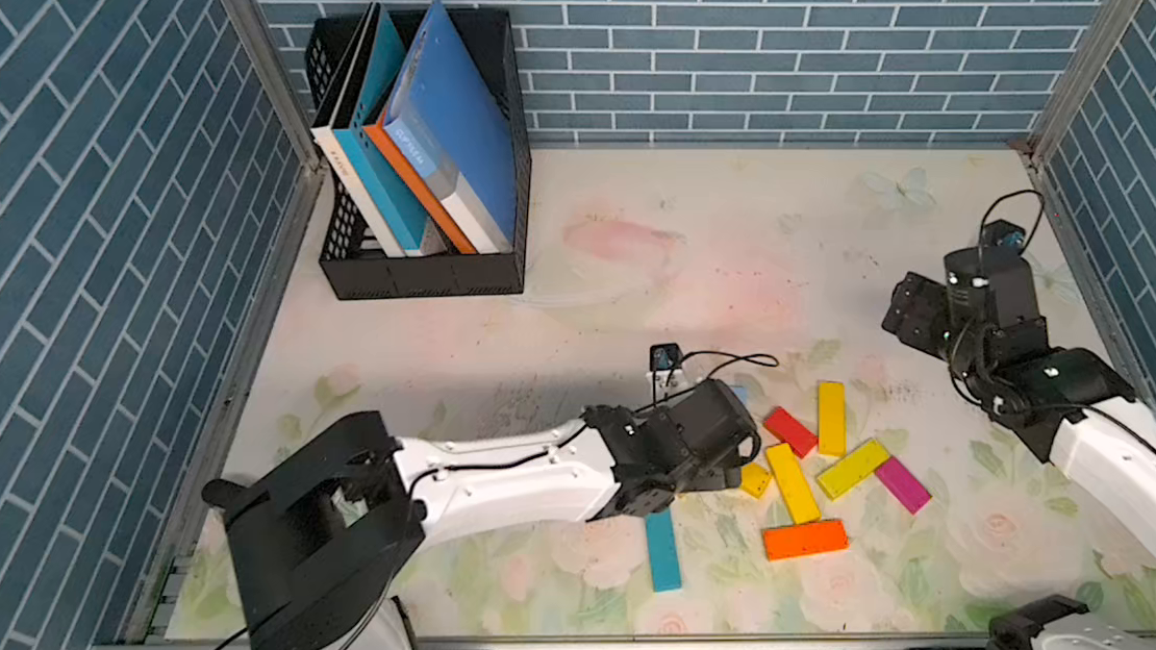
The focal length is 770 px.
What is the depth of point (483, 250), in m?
0.99
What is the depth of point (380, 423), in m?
0.49
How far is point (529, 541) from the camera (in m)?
0.85
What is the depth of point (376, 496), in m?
0.48
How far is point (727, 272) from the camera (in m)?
1.09
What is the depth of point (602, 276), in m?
1.09
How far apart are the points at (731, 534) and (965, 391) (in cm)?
36.1
